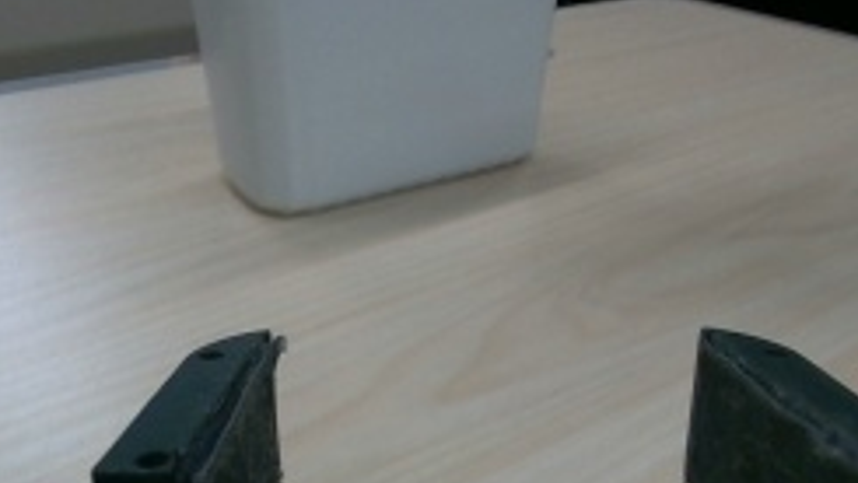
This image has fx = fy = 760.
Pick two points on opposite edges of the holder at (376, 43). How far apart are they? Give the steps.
Real size ≈ 14.3 cm
Edge pixels: (204, 61), (548, 61)
Size in the image = 548 - 204 = 344 px
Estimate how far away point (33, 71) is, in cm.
140.8
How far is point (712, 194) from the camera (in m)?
0.341
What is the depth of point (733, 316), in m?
0.259
